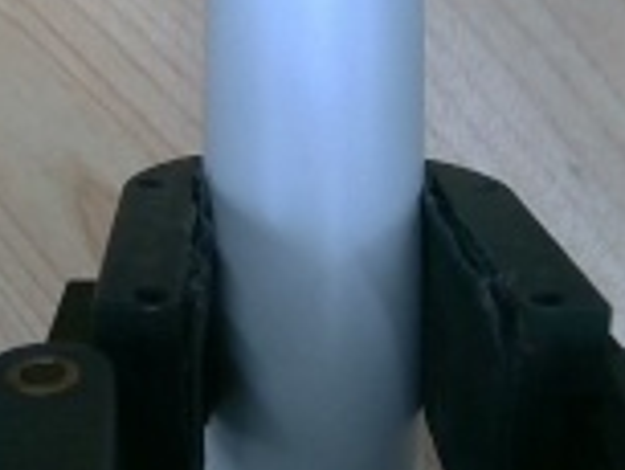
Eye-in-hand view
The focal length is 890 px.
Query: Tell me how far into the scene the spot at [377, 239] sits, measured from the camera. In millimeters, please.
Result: 93 mm
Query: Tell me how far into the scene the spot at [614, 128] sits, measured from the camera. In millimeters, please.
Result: 140 mm
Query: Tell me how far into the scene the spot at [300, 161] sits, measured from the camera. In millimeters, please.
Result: 91 mm
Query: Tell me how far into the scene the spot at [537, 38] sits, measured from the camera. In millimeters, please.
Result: 140 mm
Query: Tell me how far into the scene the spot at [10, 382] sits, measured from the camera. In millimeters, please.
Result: 68 mm
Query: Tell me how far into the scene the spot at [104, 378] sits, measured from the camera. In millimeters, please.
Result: 69 mm
